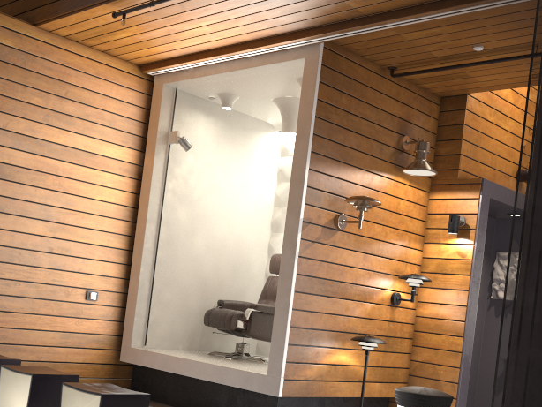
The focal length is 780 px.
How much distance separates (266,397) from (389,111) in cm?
261

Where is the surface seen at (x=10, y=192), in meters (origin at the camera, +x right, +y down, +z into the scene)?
(-2.15, -0.09, 6.40)

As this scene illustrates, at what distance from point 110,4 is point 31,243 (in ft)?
6.76

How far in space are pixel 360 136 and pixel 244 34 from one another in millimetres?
1227

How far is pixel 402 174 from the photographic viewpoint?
690 cm

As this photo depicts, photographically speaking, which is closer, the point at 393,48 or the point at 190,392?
the point at 393,48

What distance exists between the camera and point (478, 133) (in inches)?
288

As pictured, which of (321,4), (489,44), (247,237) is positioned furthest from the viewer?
(247,237)

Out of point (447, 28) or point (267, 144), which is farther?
point (267, 144)

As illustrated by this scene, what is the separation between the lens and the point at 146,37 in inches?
259

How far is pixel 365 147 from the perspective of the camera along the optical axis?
652 cm

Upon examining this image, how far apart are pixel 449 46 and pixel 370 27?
2.43 feet

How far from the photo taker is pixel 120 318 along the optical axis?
23.5ft

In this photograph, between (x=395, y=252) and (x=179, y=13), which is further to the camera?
(x=395, y=252)

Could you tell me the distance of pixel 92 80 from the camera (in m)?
7.01

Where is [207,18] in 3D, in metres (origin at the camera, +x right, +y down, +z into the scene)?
(-0.48, -1.37, 5.99)

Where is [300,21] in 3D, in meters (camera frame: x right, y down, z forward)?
(0.21, -1.31, 5.86)

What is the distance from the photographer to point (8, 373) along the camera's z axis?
5.04 meters

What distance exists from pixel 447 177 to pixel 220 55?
2.29 metres

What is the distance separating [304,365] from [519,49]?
9.25ft

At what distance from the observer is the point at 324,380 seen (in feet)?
20.1

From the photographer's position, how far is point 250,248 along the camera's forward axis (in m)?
8.19

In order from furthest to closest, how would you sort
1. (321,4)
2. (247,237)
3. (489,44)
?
(247,237) → (489,44) → (321,4)
